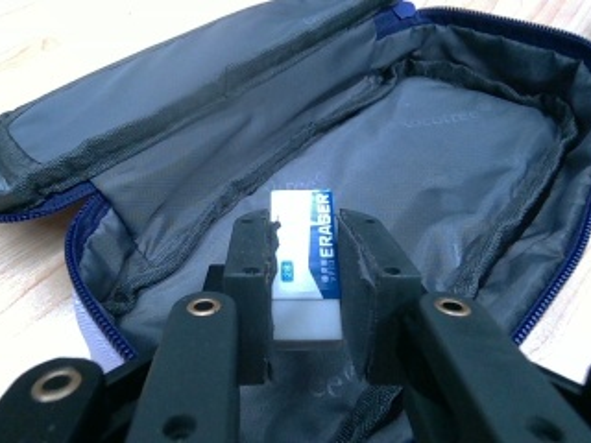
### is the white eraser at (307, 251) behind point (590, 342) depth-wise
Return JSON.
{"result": false}

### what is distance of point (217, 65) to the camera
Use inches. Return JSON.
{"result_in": 6.3}

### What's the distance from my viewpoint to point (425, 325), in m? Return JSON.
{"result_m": 0.068}

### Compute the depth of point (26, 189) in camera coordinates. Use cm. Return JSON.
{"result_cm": 12.0}

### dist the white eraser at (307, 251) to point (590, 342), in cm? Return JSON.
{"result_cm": 11.3}

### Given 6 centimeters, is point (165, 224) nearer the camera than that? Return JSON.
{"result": false}

